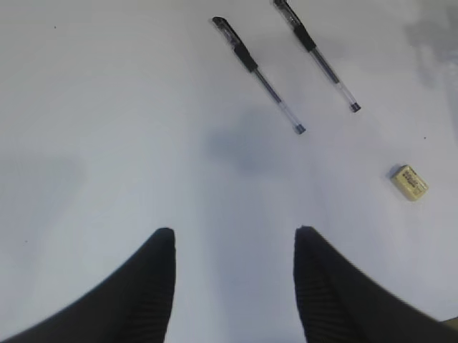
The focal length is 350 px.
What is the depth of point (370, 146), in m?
0.38
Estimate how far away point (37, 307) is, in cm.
29.3
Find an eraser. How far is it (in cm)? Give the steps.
Location: (409, 181)
Edge pixels: (398, 170), (421, 196)
Span in pixels = √((421 - 398)² + (196 - 170)²) = 35 px
Real span ≈ 3.5 cm
Distance = focal length · real span / span in pixels = 350 · 3.5 / 35 = 35.0 cm
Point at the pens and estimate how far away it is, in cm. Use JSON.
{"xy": [257, 73], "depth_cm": 36.7}
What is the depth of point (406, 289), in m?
0.35
